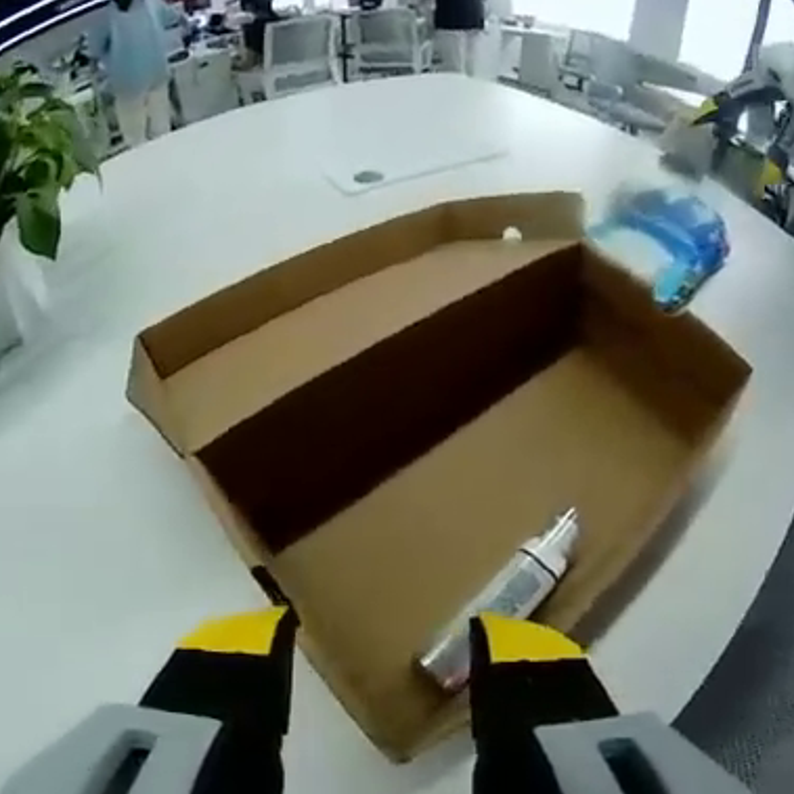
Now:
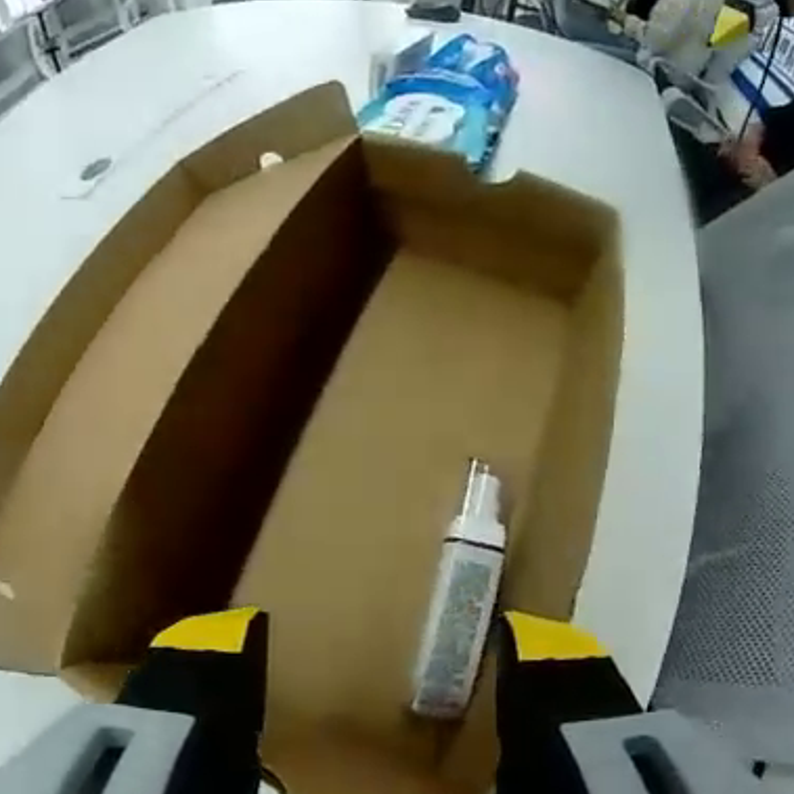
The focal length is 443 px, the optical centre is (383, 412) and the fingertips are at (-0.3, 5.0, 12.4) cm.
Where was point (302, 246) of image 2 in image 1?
[506, 307]
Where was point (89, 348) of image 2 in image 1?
[310, 302]
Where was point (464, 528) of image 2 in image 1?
[539, 549]
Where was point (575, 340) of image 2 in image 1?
[681, 463]
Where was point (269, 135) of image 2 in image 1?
[516, 214]
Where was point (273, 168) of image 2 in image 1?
[511, 241]
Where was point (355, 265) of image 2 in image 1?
[539, 339]
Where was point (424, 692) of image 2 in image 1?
[439, 653]
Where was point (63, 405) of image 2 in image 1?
[264, 332]
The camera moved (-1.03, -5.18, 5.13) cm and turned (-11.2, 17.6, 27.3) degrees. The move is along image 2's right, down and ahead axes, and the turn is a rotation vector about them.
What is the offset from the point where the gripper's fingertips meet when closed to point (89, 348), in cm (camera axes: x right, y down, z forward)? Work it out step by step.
Same point in image 1: (310, 302)
Lens distortion: too large to triangulate
Estimated depth: about 23.8 cm
Right of the camera: about -19.0 cm
Down from the camera: about -4.2 cm
From the fingertips = (right, down, depth) - fingertips = (-19.0, -4.2, 23.8) - (-0.3, 5.0, 12.4) = (-18.7, -9.2, 11.4) cm
Is that point where the fingertips would close? no
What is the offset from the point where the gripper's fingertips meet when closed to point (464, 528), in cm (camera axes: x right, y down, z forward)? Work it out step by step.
Same point in image 1: (539, 549)
Lens distortion: significant, but it mostly cancels in the depth
Without the rotation = (539, 549) rotated by (11.2, -17.6, -27.3) degrees = (420, 407)
Parallax in y = 407 - 528 = -121 px
Pixels from centre = 407 - 412 = -5 px
Depth = (focal length * move down - pixels from centre * move ahead) / parallax = (443 * (-5.18) - (-5) * 5.13) / (-121) = (-2294.74 - (-25.65)) / (-121) = -2269.09 / (-121) = 18.8 cm
Right of the camera: about 3.5 cm
Down from the camera: about 5.1 cm
From the fingertips = (right, down, depth) - fingertips = (3.5, 5.1, 18.8) - (-0.3, 5.0, 12.4) = (3.8, 0.1, 6.4) cm
Is that point where the fingertips would close? no
